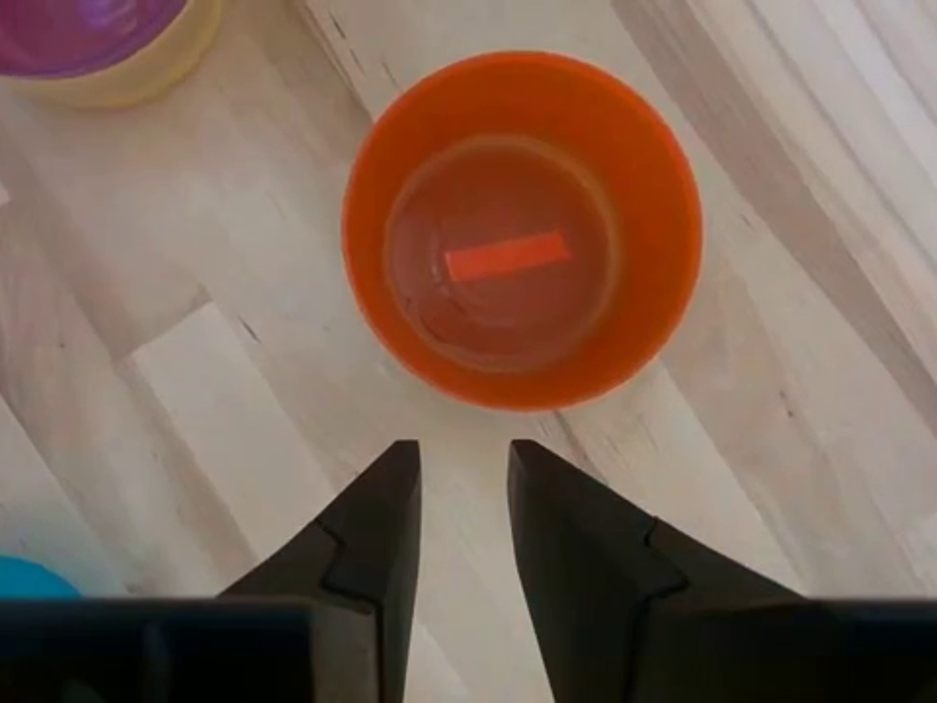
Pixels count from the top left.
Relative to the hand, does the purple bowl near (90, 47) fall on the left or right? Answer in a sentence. Relative to the end effector, the purple bowl near (90, 47) falls on the left.
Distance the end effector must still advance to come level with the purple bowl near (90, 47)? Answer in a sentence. Along the gripper's pointing direction, the purple bowl near (90, 47) lies ahead of the fingertips by 179 millimetres.
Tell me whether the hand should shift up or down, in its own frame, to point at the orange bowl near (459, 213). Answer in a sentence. For pointing at the orange bowl near (459, 213), the required vertical shift in the gripper's own frame is up.
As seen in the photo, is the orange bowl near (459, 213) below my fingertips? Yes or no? No.
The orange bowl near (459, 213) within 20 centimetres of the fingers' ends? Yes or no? yes
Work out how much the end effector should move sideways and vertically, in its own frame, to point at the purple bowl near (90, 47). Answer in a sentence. To center the purple bowl near (90, 47) on the tool axis, the gripper moves 139 millimetres left and 83 millimetres up.
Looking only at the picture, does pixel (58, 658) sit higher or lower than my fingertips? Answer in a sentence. In the picture, pixel (58, 658) appears lower than the fingertips.
